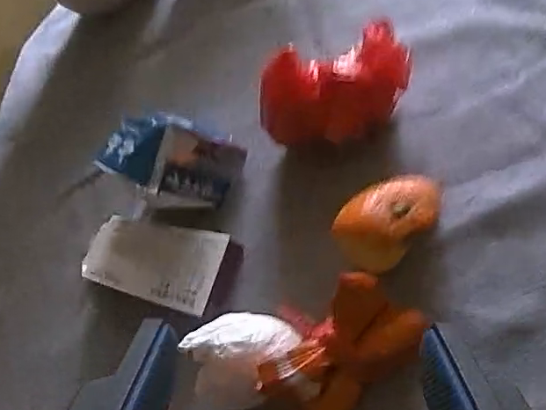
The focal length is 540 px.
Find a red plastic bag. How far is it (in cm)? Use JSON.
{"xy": [343, 98], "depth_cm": 26.6}
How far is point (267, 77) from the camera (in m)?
0.275
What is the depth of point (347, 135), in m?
0.277
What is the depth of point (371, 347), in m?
0.209
